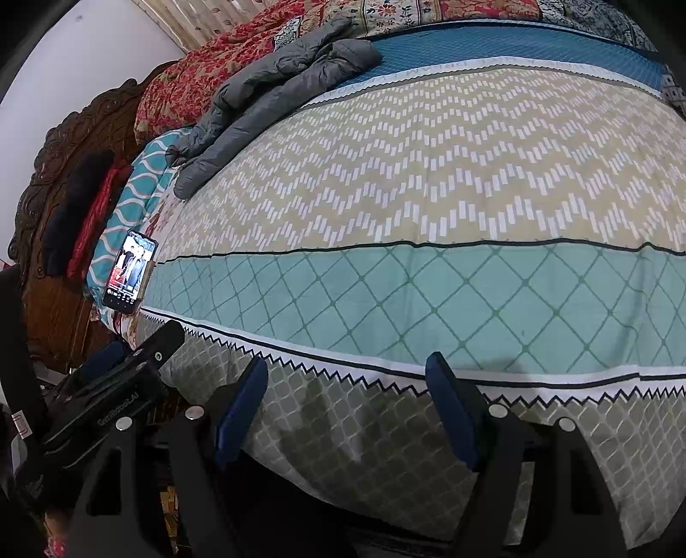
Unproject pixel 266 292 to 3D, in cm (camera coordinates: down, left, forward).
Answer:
(0.0, 6.6, 21.6)

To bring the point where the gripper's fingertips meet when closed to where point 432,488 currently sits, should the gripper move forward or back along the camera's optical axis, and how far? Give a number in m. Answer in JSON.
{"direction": "back", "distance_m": 0.027}

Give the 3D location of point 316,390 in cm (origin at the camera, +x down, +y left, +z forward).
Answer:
(6.1, 1.8, 15.8)

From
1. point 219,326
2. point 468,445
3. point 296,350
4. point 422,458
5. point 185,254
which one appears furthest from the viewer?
point 185,254

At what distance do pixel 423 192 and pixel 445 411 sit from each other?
0.16m

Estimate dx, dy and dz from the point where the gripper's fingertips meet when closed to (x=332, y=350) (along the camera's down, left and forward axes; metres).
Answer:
(0.000, 0.009, 0.035)

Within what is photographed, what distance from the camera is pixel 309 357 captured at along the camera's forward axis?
17.0 cm

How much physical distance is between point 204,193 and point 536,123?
18.43 inches

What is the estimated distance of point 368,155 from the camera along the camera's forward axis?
0.765 ft

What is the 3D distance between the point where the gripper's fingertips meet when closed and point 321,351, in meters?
0.04

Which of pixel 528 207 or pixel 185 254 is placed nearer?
pixel 528 207

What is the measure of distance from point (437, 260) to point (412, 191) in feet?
0.22

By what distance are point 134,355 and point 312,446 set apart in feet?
0.39

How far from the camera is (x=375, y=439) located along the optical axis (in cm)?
12.7

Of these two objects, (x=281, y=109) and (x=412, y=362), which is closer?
(x=412, y=362)

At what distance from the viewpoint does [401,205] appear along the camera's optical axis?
0.610ft

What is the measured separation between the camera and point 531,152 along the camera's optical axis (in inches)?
5.66

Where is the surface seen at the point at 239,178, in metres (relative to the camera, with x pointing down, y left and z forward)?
(-0.161, 0.149, 0.327)

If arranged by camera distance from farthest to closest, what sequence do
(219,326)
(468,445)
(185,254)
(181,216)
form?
(181,216) → (185,254) → (219,326) → (468,445)

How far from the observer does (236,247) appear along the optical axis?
263 millimetres

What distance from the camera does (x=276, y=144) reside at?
32.3 cm

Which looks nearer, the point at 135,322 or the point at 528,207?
the point at 528,207

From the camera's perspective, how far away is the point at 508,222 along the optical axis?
0.14m

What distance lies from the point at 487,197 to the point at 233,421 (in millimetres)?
188

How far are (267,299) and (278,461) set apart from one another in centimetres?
12.7

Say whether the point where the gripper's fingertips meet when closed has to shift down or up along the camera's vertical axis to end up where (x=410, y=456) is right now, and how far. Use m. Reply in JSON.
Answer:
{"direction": "down", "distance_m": 0.049}

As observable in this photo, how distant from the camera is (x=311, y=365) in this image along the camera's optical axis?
0.547 feet
